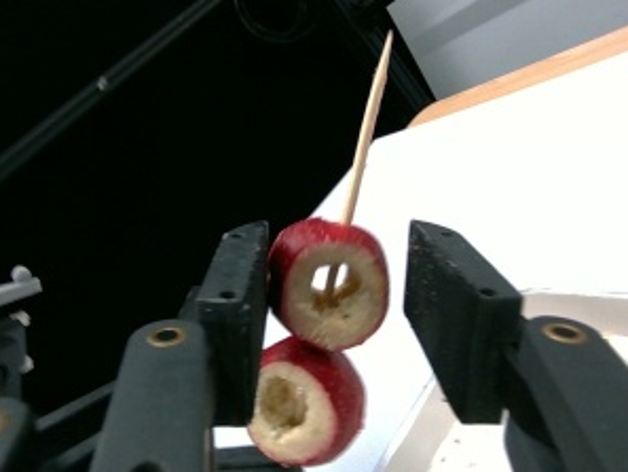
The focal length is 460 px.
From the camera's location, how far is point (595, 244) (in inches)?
9.01

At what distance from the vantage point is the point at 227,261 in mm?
87

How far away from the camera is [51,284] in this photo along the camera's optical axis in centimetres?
110.9

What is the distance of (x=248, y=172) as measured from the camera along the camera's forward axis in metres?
1.389

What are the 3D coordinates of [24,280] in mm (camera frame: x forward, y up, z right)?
(160, -16, -104)

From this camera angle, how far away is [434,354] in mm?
89

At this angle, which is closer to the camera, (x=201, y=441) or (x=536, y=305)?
(x=201, y=441)

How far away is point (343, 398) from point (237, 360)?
44mm

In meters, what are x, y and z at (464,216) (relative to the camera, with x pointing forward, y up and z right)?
(0.330, 0.014, 0.106)

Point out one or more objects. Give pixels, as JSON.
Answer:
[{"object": "thin wooden skewer", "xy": [364, 125]}]

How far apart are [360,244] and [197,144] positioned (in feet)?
4.247

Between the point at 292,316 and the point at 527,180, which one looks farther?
the point at 527,180

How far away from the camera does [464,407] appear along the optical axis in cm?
8.0

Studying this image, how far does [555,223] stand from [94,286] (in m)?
1.149

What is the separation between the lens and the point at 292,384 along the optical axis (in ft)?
0.363

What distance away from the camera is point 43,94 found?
1.090 m

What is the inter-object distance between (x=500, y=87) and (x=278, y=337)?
356 millimetres

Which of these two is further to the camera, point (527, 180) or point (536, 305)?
point (527, 180)
